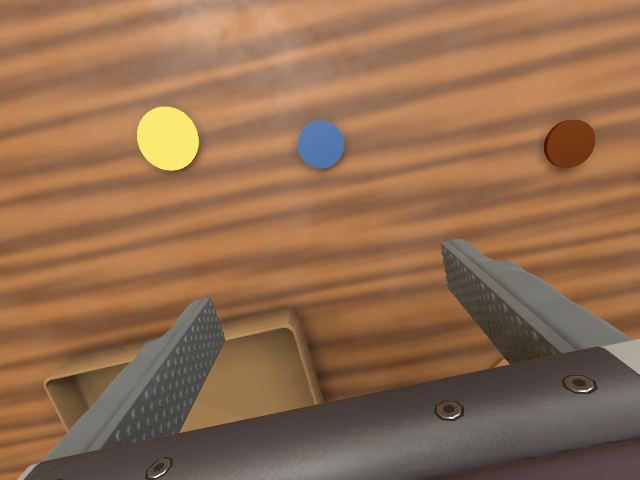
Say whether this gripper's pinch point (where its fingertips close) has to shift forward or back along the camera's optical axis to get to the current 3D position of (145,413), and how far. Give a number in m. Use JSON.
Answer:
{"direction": "back", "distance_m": 0.070}

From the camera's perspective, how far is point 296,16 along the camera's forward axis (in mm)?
279

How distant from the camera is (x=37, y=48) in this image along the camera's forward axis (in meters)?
0.29

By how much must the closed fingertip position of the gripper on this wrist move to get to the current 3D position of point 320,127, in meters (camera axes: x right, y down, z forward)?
(-0.004, -0.111, 0.111)

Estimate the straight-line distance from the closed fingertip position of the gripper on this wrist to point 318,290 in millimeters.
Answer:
152

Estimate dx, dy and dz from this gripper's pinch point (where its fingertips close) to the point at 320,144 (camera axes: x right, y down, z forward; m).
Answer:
(-0.004, -0.099, 0.114)

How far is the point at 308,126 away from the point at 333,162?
0.03m

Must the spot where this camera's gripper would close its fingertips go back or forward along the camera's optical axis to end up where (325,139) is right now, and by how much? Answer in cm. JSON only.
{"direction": "forward", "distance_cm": 11.3}

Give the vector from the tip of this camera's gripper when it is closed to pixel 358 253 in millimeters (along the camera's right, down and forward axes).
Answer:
(28, -14, 141)

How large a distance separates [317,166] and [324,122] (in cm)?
3.3

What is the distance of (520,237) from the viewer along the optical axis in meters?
0.32

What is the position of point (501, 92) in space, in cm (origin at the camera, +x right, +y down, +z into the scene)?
(13.7, -11.1, 29.1)

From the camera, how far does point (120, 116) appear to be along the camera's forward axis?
0.30 m

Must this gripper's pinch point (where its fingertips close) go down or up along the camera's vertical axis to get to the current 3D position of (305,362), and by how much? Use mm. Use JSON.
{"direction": "down", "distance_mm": 75}

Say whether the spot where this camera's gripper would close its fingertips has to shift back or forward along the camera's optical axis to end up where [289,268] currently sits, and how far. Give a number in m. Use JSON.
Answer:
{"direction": "forward", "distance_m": 0.146}

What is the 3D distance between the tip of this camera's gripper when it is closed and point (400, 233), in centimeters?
15.3

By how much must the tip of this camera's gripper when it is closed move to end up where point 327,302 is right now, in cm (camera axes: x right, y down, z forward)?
(0.2, 2.9, 15.3)

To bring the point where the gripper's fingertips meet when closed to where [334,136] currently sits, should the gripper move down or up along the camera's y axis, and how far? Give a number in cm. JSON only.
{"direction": "up", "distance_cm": 10.5}

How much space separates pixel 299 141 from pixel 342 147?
0.03 meters

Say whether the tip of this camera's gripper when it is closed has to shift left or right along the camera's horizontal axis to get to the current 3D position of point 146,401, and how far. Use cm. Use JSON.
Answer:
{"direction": "left", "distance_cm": 5.7}
